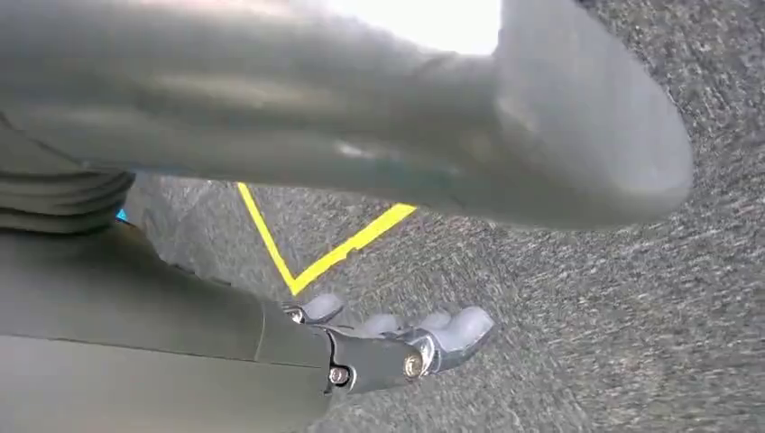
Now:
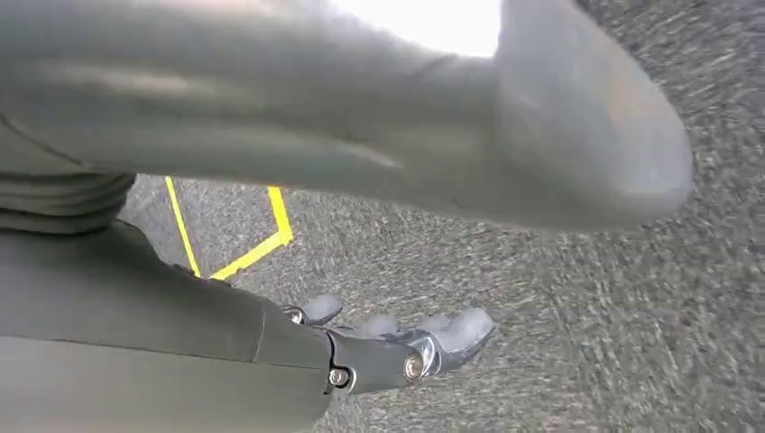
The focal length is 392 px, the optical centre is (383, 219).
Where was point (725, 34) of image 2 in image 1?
out of view
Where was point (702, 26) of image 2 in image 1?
out of view
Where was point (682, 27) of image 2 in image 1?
out of view
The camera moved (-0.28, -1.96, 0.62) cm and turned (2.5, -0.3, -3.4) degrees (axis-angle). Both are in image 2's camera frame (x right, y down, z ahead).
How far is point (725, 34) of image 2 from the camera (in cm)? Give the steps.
In image 1: out of view, so can't triangulate
Depth by eye: about 55.1 cm
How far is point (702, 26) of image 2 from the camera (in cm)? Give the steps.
In image 1: out of view, so can't triangulate
Depth by eye: about 56.7 cm
